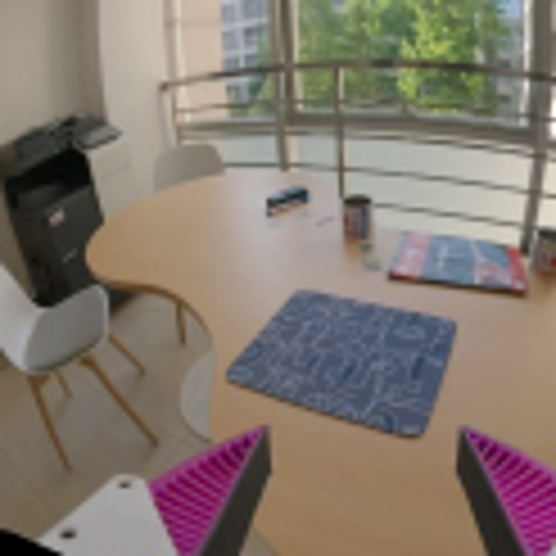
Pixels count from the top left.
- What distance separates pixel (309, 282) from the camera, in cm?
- 78.2cm
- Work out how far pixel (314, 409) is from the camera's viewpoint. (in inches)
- 20.0in
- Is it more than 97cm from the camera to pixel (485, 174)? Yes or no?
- yes
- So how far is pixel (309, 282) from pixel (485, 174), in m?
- 1.620m
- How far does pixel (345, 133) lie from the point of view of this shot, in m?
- 2.196m
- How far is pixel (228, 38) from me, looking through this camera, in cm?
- 246.2cm
